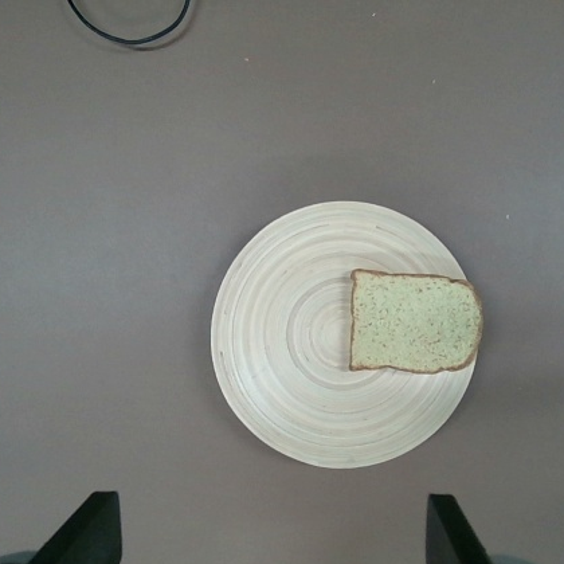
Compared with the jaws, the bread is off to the right.
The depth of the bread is 581 millimetres.
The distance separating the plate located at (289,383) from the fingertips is 449 millimetres.
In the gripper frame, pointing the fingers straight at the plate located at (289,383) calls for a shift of 10 millimetres left and 42 millimetres down.
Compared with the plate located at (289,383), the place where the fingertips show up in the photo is lower.
